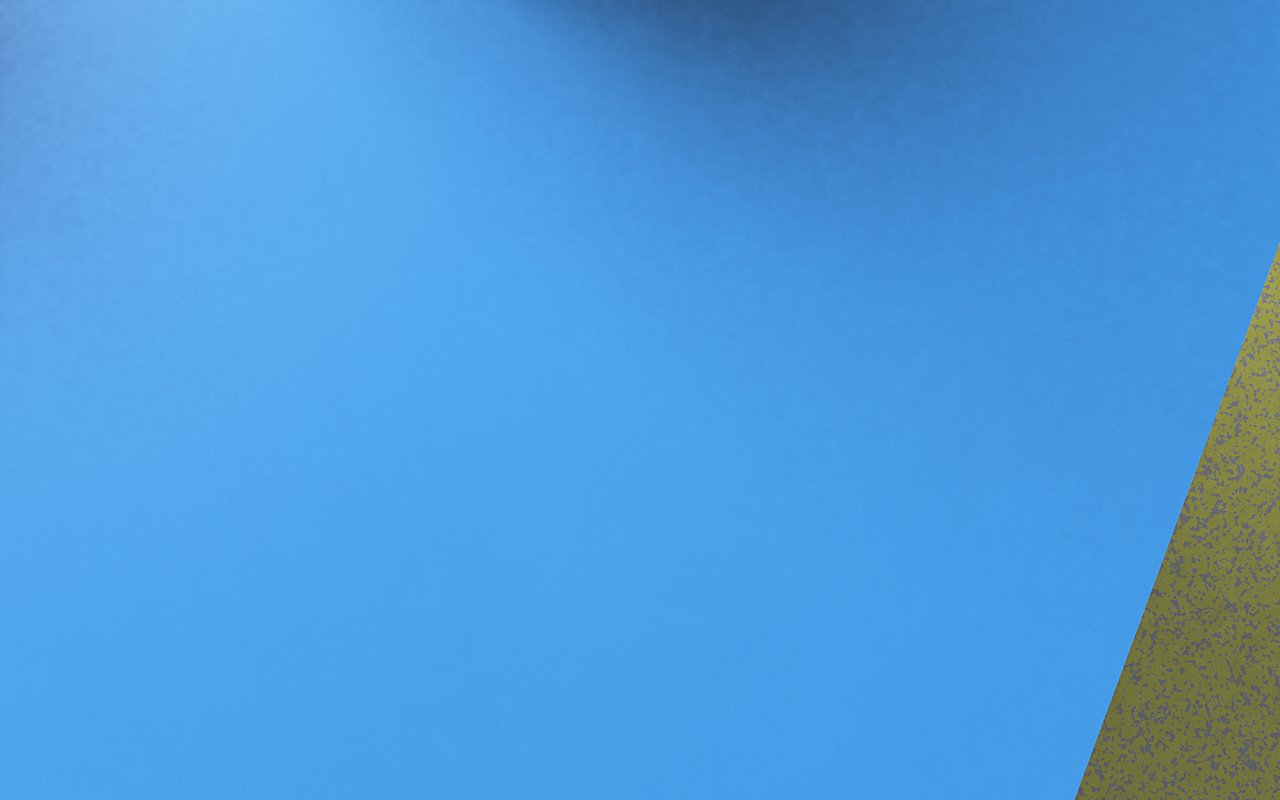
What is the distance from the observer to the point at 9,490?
0.718 ft

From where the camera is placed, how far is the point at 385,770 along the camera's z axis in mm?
215

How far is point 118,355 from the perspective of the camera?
0.220m

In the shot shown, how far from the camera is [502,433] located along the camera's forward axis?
0.219 metres

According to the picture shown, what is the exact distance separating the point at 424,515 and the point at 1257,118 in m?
0.127

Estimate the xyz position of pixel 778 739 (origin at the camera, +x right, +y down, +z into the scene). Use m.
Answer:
(0.018, 0.045, 0.215)

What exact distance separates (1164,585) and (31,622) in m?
0.399

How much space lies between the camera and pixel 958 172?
0.729 feet

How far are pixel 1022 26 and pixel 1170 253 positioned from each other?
37 millimetres

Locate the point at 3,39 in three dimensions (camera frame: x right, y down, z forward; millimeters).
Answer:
(-89, -50, 225)

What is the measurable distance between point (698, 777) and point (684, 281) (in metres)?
0.067

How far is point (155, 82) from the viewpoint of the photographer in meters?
0.224

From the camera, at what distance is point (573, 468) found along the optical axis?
0.717ft

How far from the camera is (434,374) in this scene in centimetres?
22.0

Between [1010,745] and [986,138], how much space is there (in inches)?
3.25

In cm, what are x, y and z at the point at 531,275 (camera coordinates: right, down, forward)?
(-1.5, -1.7, 22.1)

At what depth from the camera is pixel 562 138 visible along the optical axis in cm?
22.3

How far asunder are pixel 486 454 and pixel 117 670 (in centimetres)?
5.7
